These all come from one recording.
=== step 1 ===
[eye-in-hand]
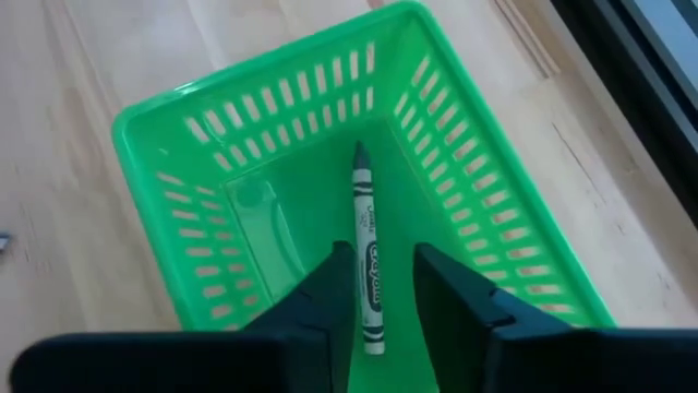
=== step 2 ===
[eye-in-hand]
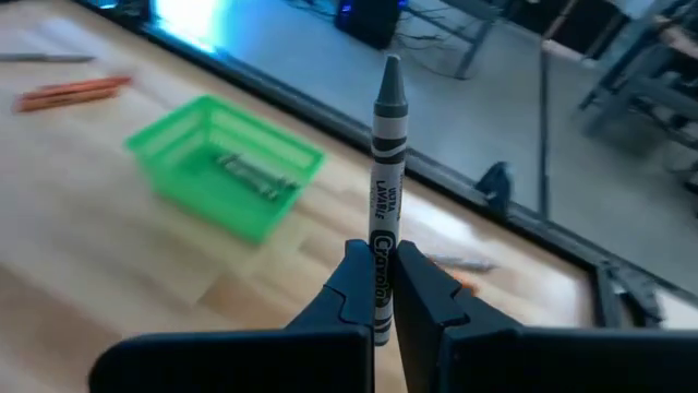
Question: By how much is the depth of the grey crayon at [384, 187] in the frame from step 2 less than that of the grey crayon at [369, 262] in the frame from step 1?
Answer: 6 cm

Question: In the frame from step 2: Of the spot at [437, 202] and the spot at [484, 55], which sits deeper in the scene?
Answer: the spot at [484, 55]

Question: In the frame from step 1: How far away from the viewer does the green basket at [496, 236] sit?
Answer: about 14 cm

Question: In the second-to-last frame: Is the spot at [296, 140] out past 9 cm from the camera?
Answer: yes

